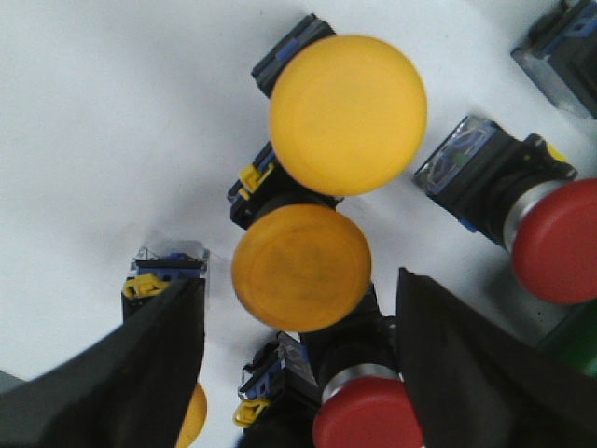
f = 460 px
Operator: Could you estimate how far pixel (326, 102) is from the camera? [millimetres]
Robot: 107 millimetres
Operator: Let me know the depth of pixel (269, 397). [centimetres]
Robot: 19.3 centimetres
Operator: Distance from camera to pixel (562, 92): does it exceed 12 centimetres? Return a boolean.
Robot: true
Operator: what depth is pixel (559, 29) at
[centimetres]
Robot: 16.7 centimetres
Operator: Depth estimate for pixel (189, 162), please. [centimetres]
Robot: 18.6 centimetres
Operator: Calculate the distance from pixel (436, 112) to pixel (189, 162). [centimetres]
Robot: 10.3 centimetres
